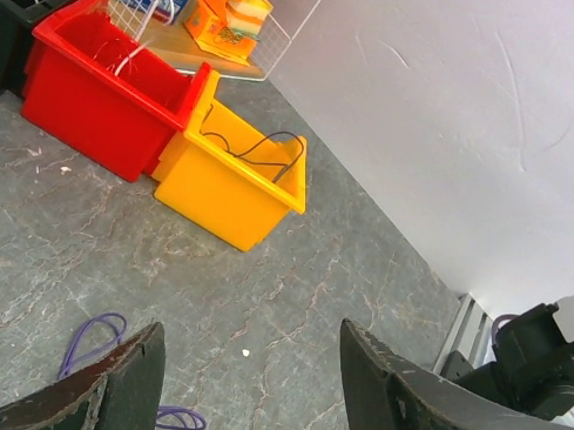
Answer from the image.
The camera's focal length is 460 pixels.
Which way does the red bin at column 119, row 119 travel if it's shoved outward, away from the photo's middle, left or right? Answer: left
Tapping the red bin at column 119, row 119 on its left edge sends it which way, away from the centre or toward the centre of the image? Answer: toward the centre
